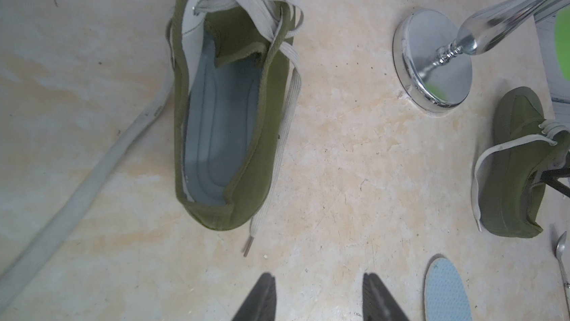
What's the move from fingertips to the tucked insole at 222,100, per gripper axis? Reply in plain English.
Answer:
Move the gripper 2.9 inches left, 1.5 inches up and 4.8 inches forward.
What's the camera depth reading for the green shoe at 508,201? Reply in plain English.
Answer:
About 12.1 inches from the camera.
left or right to line up w/ the green shoe at 508,201? Reply in plain English.
Answer:
That's right.
